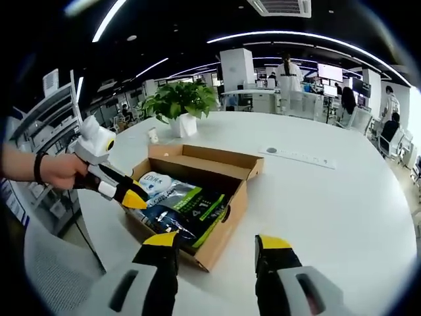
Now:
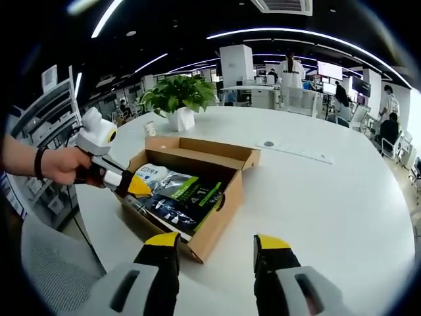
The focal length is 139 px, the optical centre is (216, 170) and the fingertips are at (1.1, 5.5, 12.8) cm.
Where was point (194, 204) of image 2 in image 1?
[195, 218]
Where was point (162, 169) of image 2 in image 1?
[166, 178]
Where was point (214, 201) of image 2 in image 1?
[216, 215]
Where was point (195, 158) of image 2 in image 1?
[198, 168]
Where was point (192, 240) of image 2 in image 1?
[198, 252]
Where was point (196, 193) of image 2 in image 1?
[198, 205]
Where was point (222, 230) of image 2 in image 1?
[226, 240]
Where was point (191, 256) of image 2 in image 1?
[197, 266]
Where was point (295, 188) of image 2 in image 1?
[299, 195]
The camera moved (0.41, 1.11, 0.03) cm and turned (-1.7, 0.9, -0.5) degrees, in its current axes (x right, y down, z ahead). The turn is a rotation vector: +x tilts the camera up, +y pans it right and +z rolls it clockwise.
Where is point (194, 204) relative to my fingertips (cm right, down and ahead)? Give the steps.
Same point in image 1: (195, 218)
Lens distortion: small
With the camera's turn undone = (195, 218) rotated by (1.7, -0.9, 0.5) degrees = (193, 213)
Parallax in y = 213 − 204 = 9 px, too small to triangulate
Estimated depth ≈ 21.5 cm
Right of the camera ≈ -3.5 cm
Down from the camera ≈ 5.5 cm
From the fingertips = (right, down, depth) − fingertips = (-3.5, 5.5, 21.5) − (1.1, 5.5, 12.8) = (-4.6, 0.0, 8.7) cm
Between the fingers? no
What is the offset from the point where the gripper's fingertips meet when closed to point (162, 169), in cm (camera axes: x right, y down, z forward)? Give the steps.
Same point in image 1: (166, 178)
Lens distortion: small
With the camera's turn undone = (166, 178) rotated by (1.7, -0.9, 0.5) degrees = (164, 173)
Parallax in y = 173 − 169 = 4 px, too small to triangulate
Estimated depth ≈ 31.5 cm
Right of the camera ≈ -13.0 cm
Down from the camera ≈ -0.1 cm
From the fingertips = (right, down, depth) − fingertips = (-13.0, -0.1, 31.5) − (1.1, 5.5, 12.8) = (-14.1, -5.6, 18.7) cm
Between the fingers? no
